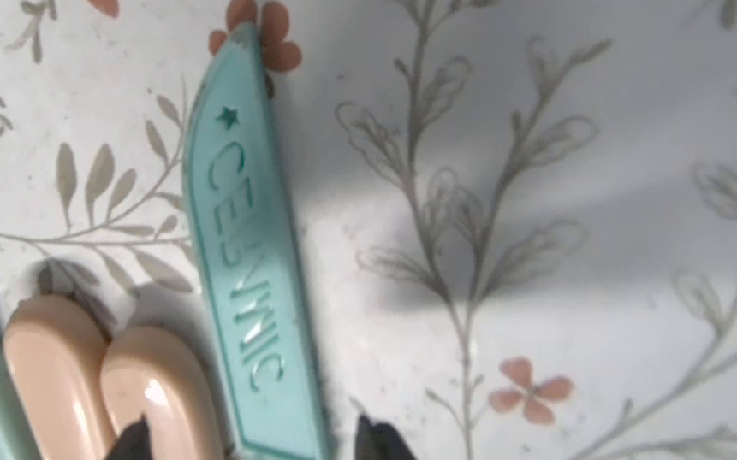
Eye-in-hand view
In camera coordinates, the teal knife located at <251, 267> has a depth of 11 centimeters.
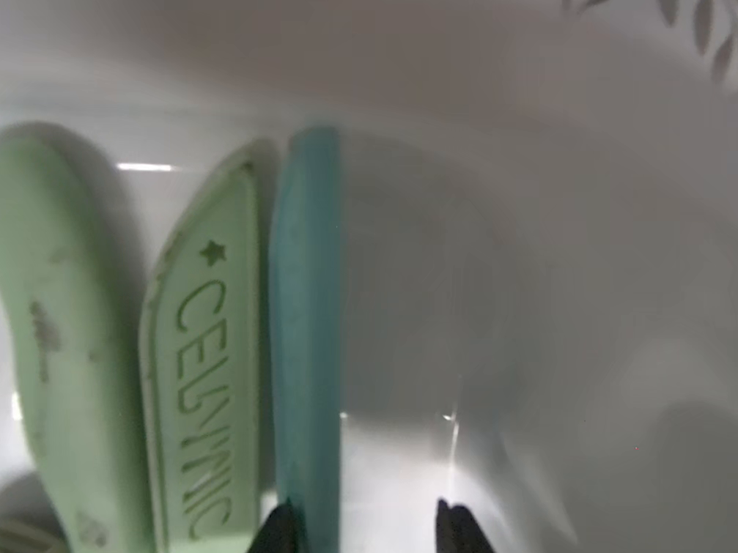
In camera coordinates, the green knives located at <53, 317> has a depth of 8 centimeters.
